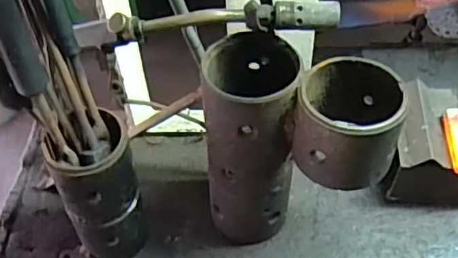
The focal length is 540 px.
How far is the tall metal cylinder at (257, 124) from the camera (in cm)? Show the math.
Opposite edges: (254, 30), (234, 242)
True size ~ 22.0 cm
Size in pixels = sqrt((254 - 234)**2 + (242 - 30)**2) = 213 px
Depth = focal length * true size / size in pixels = 540 * 22.0 / 213 = 55.8 cm
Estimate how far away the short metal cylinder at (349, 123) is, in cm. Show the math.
Opposite edges: (349, 56), (349, 190)
True size ~ 11.6 cm
Size in pixels = 190 - 56 = 134 px
Depth = focal length * true size / size in pixels = 540 * 11.6 / 134 = 46.7 cm
